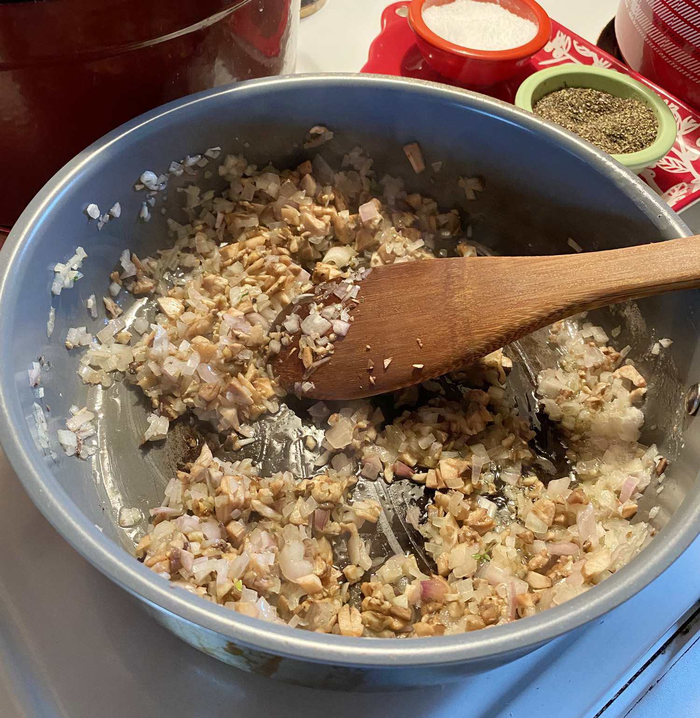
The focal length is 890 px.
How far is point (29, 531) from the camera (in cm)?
37.4
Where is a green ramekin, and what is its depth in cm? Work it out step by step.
Pixel: (611, 87)
Endpoints: (535, 73), (674, 137)
Apparent span = sqrt((674 - 535)^2 + (137 - 73)^2) = 153 px
True span ≈ 8.4 cm
Distance = focal length * true span / apparent span = 890 * 8.4 / 153 = 48.9 cm
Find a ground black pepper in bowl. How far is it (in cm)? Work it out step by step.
Pixel: (601, 118)
Endpoints: (539, 101), (655, 134)
Apparent span = sqrt((655 - 539)^2 + (134 - 101)^2) = 121 px
True span ≈ 6.5 cm
Distance = focal length * true span / apparent span = 890 * 6.5 / 121 = 47.8 cm
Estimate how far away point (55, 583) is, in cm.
36.5
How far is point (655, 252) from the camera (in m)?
0.371
